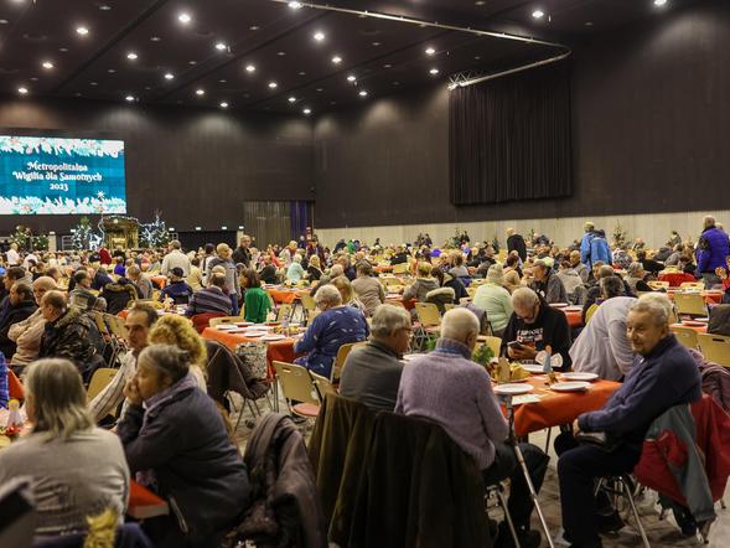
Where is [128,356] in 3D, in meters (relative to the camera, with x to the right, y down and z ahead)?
(-1.30, 0.45, 4.33)

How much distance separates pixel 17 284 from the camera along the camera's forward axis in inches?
253

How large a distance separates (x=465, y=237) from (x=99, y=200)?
12.6 metres

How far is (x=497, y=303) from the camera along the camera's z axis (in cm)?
724

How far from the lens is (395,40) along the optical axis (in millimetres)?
20104

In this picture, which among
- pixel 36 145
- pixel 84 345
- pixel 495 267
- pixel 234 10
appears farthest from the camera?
pixel 36 145

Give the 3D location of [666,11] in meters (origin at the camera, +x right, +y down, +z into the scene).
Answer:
(7.41, -6.45, 19.24)

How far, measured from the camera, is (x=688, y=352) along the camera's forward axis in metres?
3.65

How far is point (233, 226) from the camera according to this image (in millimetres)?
30256

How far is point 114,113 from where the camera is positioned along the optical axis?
28.0m

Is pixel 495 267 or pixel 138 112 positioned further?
pixel 138 112

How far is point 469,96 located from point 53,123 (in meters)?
14.1

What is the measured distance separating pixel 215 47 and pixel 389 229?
10511 mm

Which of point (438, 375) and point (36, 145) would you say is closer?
point (438, 375)

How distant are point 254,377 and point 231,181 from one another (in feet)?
82.5

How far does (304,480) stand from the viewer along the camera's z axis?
295 centimetres

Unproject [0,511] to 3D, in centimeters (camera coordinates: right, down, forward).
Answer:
(-57, 37, 124)

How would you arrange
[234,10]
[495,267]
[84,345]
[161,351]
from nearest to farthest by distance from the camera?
[161,351], [84,345], [495,267], [234,10]

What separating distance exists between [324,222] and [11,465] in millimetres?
29891

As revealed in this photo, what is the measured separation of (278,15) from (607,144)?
9501 mm

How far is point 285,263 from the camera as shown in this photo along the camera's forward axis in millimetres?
18623

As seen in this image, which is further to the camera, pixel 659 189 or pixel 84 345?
pixel 659 189

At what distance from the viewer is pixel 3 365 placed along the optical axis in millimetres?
4546
